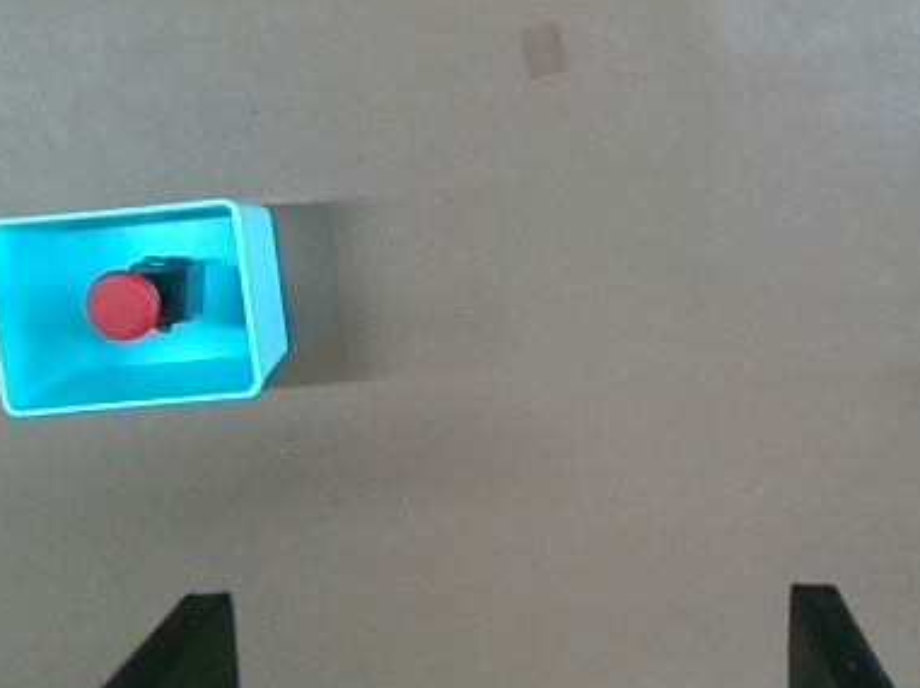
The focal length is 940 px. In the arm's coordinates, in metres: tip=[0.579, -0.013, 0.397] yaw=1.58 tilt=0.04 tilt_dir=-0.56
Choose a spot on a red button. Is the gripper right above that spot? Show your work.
Red button: at (121, 295)
Spot straight below the gripper: (577, 275)
Error right in the image ≈ -0.237 m
Error up in the image ≈ 0.004 m
Image right, in the arm's axes = (cos(yaw), sin(yaw)) = (cos(1.58), sin(1.58)) = (-0.009, 1.000)
Image up, in the arm's axes = (-sin(yaw), cos(yaw)) = (-1.000, -0.009)
Move = error right * image right + error up * image up = -0.237 * (-0.009, 1.000) + 0.004 * (-1.000, -0.009) = (-0.002, -0.237) m
Goal = tip + move = (0.579, -0.013) + (-0.002, -0.237) = (0.577, -0.250) m
Distance to move = sqrt((-0.002)^2 + (-0.237)^2) = 0.237 m
Lined up (within 0.02 m)? 0.237 >= 0.02, so no
